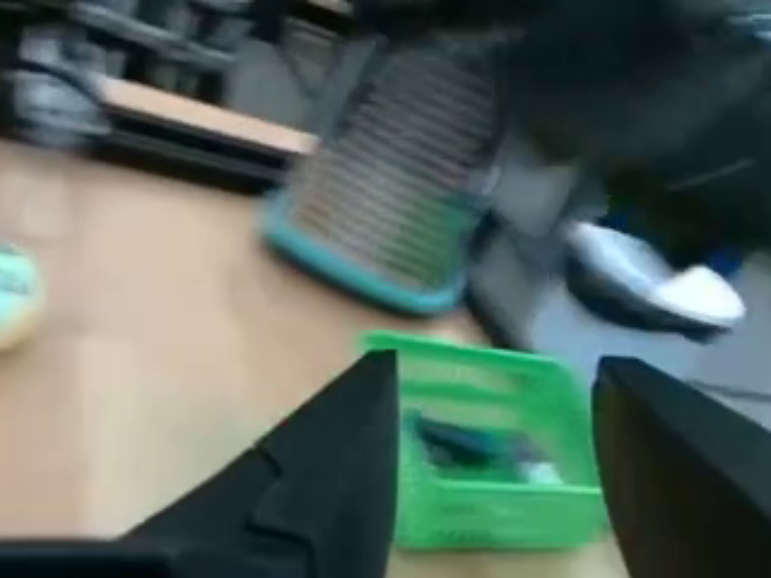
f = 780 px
1. The green basket near 483,441: nearer than 60 cm to the end effector's fingertips?
1) No
2) Yes
2)
